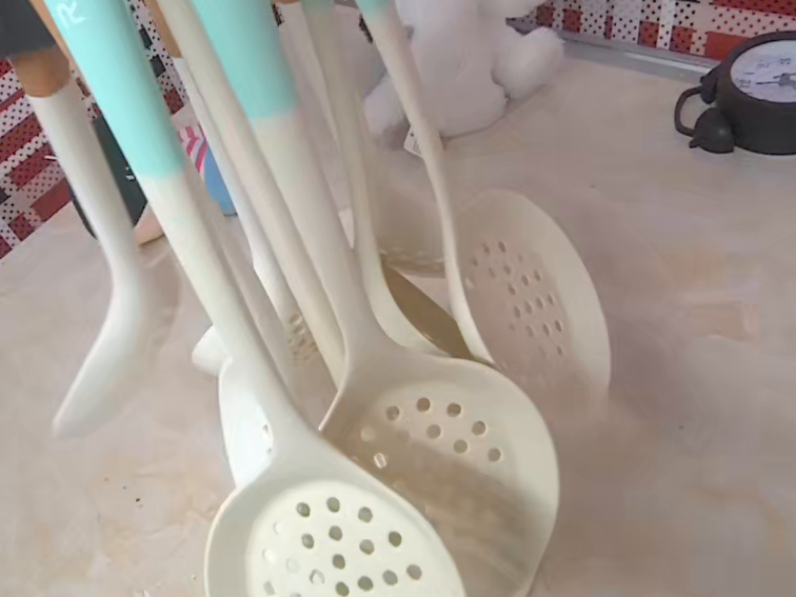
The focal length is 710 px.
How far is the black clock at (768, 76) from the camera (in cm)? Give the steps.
Physical size ≈ 9.1 cm
Edge pixels: (768, 34), (768, 153)
Size in the image = 153 − 34 = 119 px
Distance from the camera = focal length × physical size / size in the image = 710 × 9.1 / 119 = 54.3 cm
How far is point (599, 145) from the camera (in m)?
0.573
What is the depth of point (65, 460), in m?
0.535
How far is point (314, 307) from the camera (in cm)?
23.2
